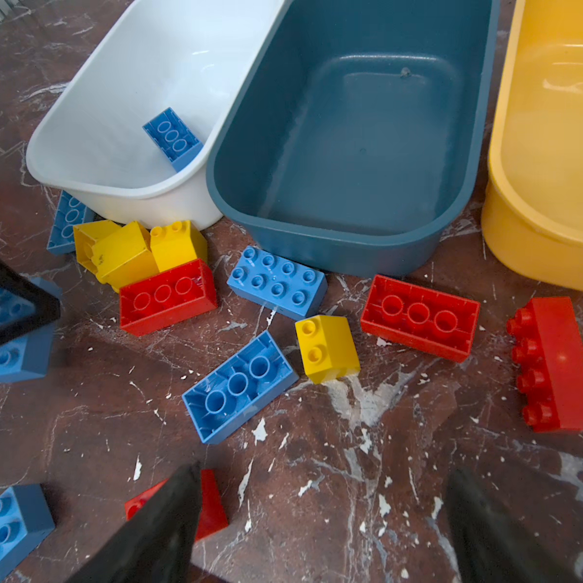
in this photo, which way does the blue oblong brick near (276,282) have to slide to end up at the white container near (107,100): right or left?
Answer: Left.
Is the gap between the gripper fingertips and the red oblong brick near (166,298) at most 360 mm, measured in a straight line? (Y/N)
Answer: Y.
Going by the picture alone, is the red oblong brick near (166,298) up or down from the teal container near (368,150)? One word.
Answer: Down.
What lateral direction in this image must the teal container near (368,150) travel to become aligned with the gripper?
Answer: Left.
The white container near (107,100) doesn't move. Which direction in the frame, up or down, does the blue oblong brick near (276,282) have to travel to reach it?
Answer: Up.
